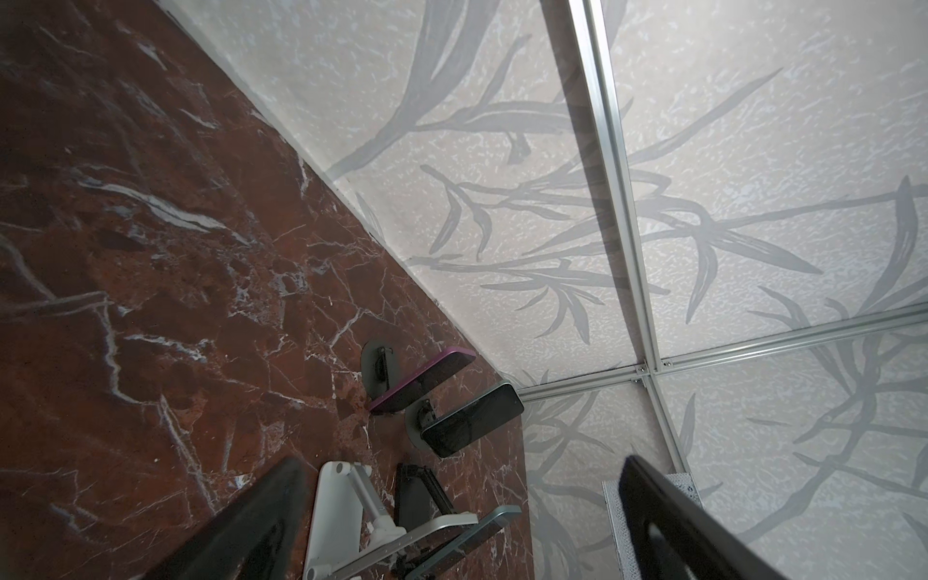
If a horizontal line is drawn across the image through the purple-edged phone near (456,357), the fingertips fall below it.
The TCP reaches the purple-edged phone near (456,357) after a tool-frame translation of 0.004 m left, 0.164 m down and 0.264 m forward.
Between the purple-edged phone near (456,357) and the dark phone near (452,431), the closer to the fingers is the purple-edged phone.
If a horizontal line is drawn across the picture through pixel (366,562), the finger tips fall above it.
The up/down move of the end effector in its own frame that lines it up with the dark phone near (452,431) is 0.295 m down.
